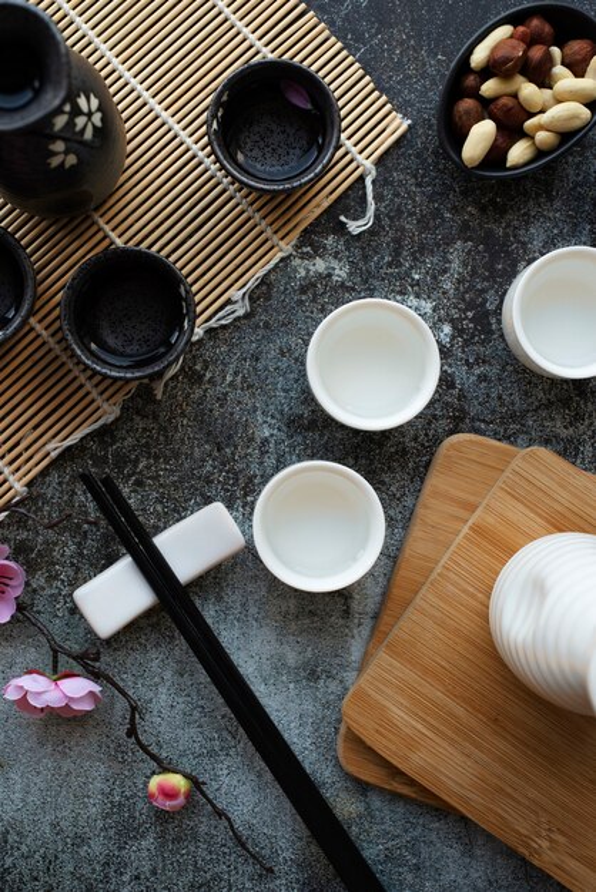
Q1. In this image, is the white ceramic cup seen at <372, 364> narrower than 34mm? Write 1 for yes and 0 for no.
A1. 0

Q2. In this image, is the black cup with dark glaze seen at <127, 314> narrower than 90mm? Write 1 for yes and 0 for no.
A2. 1

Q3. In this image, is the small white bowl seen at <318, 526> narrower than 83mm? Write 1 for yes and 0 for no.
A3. 1

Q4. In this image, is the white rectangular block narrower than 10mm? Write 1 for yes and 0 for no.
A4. 0

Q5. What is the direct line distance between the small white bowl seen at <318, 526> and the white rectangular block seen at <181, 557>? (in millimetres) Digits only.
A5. 54

